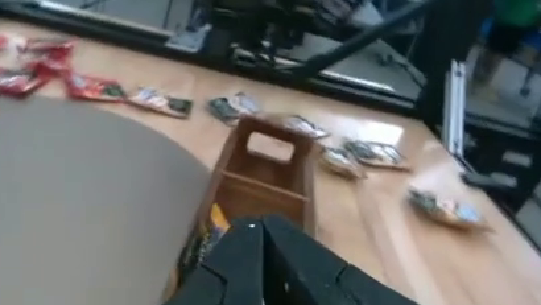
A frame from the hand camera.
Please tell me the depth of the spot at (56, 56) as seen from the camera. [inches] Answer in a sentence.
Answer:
From the viewpoint of this photo, the spot at (56, 56) is 21.3 inches away.
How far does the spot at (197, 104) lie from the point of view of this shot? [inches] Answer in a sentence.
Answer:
The distance between the camera and the spot at (197, 104) comes out to 21.3 inches.
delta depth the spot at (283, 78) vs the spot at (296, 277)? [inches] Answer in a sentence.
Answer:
The extra depth of the spot at (283, 78) over the spot at (296, 277) is 24.8 inches.
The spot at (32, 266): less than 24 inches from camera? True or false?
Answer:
true
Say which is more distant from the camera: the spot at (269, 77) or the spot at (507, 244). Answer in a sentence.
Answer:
In this photo, of the spot at (269, 77) and the spot at (507, 244), the more distant one is the spot at (269, 77).
